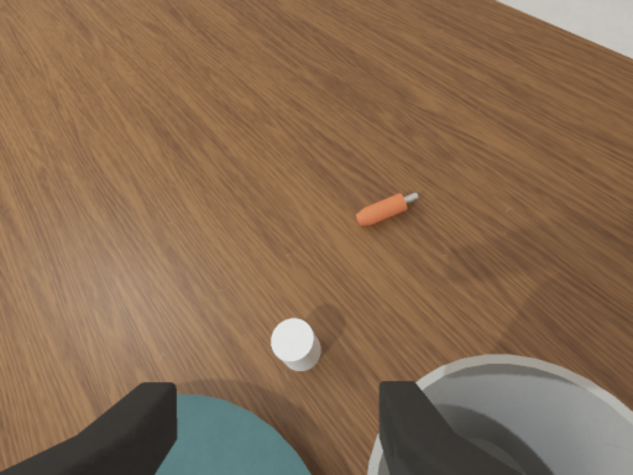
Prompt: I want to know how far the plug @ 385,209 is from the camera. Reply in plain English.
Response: Estimated at 0.281 meters.

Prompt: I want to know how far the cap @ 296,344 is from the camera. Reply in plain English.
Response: Estimated at 0.233 meters.

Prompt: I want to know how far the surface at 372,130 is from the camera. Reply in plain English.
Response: Estimated at 0.334 meters.

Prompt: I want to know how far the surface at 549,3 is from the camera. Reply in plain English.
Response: Estimated at 1.288 meters.

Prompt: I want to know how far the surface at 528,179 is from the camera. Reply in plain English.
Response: Estimated at 0.285 meters.

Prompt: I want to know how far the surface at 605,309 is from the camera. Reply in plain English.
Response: Estimated at 0.235 meters.

